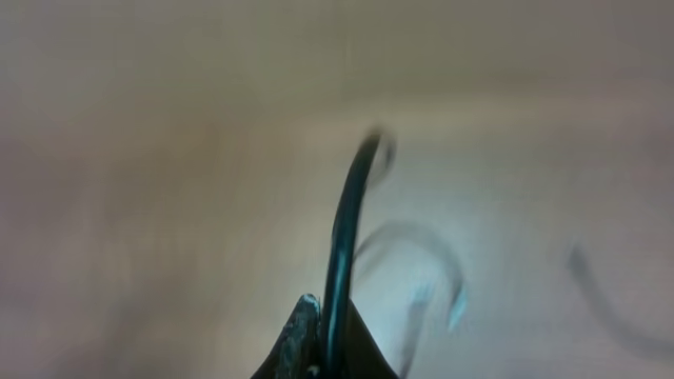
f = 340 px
Give the depth of the surface at (44, 28) relative to the camera.
About 48.3 centimetres.

Tell me the distance between the surface at (472, 27) and the surface at (245, 274).
About 49.0 centimetres.

Which one is less deep in the scene, the surface at (245, 274) or the surface at (472, 27)?
The surface at (472, 27).

How far into the scene is the surface at (532, 36), counting from the camera?
About 46.9 centimetres.

